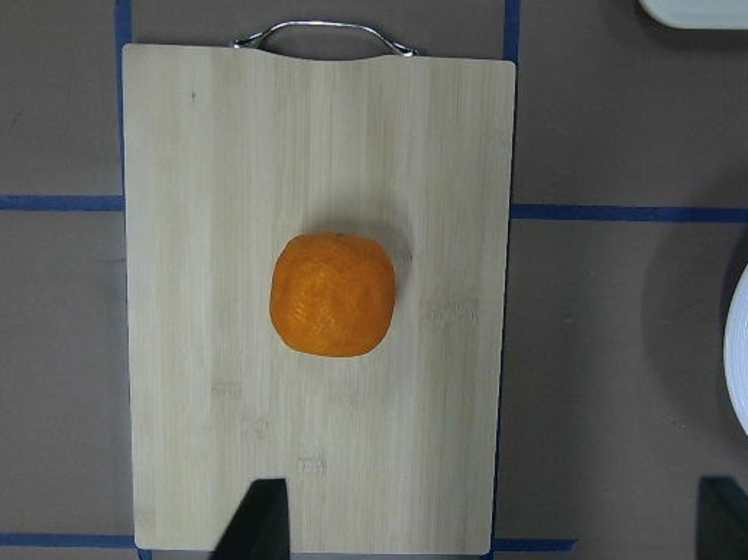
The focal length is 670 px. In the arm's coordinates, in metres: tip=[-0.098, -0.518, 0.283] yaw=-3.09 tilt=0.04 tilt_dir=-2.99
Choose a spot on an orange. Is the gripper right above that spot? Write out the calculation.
Orange: pixel (333, 288)
Going straight down, the gripper lands at: (439, 294)
Gap right in the image: about -0.061 m
Gap up in the image: about 0.017 m
Image right, in the arm's axes = (cos(yaw), sin(yaw)) = (cos(-3.09), sin(-3.09)) = (-0.999, -0.052)
Image up, in the arm's axes = (-sin(yaw), cos(yaw)) = (0.052, -0.999)
Move = gap right * image right + gap up * image up = -0.061 * (-0.999, -0.052) + 0.017 * (0.052, -0.999) = (0.062, -0.014) m
New position = tip + move = (-0.098, -0.518) + (0.062, -0.014) = (-0.036, -0.532) m
Length of the move = sqrt(0.062^2 + (-0.014)^2) = 0.064 m
Lined up (within 0.02 m)? 0.064 >= 0.02, so no
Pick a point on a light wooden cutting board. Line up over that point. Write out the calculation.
Light wooden cutting board: pixel (255, 149)
Going straight down, the gripper lands at: (439, 294)
Gap right in the image: about -0.115 m
Gap up in the image: about 0.096 m
Image right, in the arm's axes = (cos(yaw), sin(yaw)) = (cos(-3.09), sin(-3.09)) = (-0.999, -0.052)
Image up, in the arm's axes = (-sin(yaw), cos(yaw)) = (0.052, -0.999)
Move = gap right * image right + gap up * image up = -0.115 * (-0.999, -0.052) + 0.096 * (0.052, -0.999) = (0.120, -0.090) m
New position = tip + move = (-0.098, -0.518) + (0.120, -0.090) = (0.022, -0.608) m
Length of the move = sqrt(0.120^2 + (-0.090)^2) = 0.150 m
Lined up to begin with (within 0.02 m)? 0.150 >= 0.02, so no
